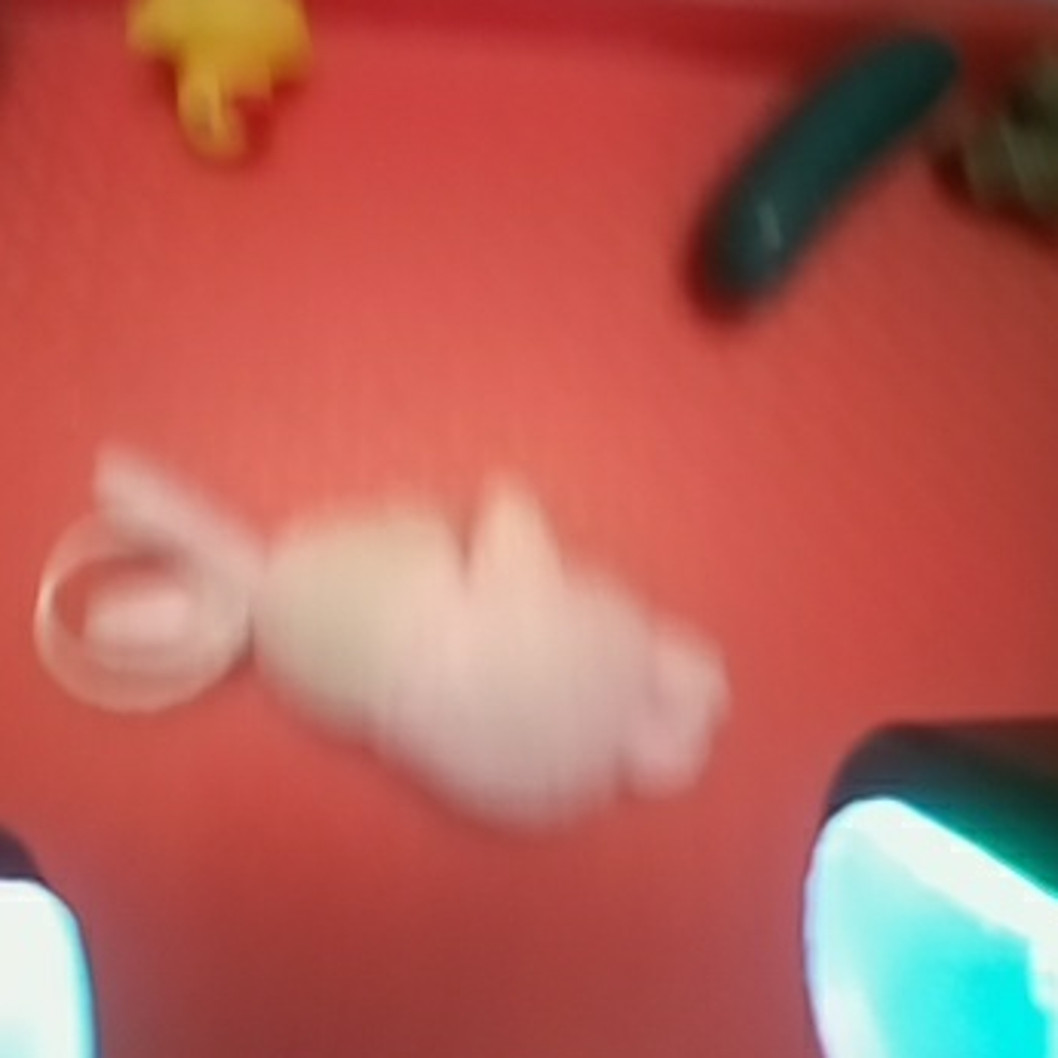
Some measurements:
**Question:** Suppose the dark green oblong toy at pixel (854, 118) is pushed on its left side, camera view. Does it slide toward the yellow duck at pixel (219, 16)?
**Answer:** no

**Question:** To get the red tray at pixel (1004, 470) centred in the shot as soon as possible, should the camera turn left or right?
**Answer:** right

